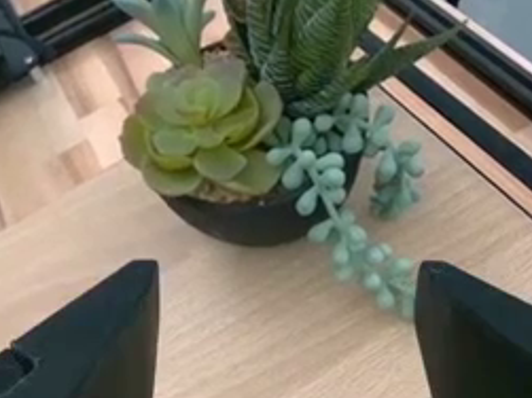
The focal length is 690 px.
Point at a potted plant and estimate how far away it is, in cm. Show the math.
Pixel: (257, 125)
Opposite edges: (123, 132), (394, 116)
Apparent size = sqrt((394 - 123)^2 + (132 - 116)^2) = 271 px
Actual size ≈ 11.0 cm
Depth = focal length * actual size / apparent size = 690 * 11.0 / 271 = 28.0 cm
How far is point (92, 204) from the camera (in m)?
0.363
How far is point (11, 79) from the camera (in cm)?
67.8
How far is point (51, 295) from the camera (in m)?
0.331
